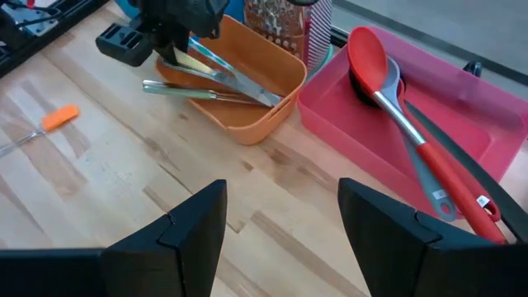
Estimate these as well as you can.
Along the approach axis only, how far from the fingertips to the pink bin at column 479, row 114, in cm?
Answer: Estimated 28.4 centimetres.
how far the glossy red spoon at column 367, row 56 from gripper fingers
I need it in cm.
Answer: Roughly 35.2 centimetres.
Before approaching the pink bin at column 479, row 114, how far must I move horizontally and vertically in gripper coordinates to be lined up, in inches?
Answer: You'd move 12.0 inches right and 1.4 inches down.
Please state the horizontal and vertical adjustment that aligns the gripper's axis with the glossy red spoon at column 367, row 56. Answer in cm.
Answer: It's 14.2 centimetres right and 4.2 centimetres up.
